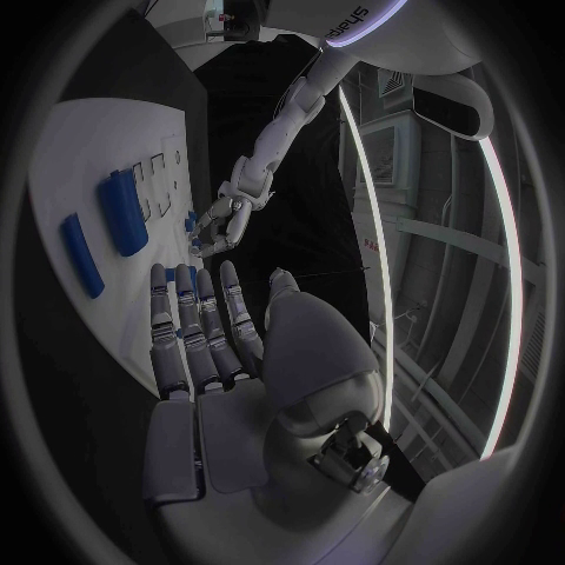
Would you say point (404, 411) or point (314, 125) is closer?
point (314, 125)

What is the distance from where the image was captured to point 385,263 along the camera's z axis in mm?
1212

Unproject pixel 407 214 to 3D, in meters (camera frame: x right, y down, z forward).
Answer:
(1.833, -0.763, 1.723)

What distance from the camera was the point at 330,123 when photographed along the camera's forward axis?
1.093m

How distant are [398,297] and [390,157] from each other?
1762mm

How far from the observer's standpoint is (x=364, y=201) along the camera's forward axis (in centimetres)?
238.7

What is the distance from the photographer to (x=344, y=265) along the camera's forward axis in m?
1.010

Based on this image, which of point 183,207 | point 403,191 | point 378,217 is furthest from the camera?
point 403,191

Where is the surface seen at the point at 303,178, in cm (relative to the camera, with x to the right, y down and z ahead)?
(17.4, -57.3, 100.0)

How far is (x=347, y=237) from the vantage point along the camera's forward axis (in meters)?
1.049

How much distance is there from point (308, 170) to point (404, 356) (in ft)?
7.762

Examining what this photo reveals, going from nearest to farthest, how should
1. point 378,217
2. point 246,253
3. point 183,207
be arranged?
point 183,207, point 246,253, point 378,217

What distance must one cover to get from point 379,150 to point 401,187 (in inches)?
27.19

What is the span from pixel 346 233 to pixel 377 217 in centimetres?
49.0

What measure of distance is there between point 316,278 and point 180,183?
0.828 metres

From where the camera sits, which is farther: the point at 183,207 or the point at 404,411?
the point at 404,411

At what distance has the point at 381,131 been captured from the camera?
1.779 m

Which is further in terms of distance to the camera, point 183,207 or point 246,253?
point 246,253

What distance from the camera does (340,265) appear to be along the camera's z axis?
3.295 feet

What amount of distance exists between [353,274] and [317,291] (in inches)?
11.70

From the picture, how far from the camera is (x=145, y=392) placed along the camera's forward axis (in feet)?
0.386

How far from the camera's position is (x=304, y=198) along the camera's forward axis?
0.991m

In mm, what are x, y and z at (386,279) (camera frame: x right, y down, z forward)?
(966, -19, 1221)
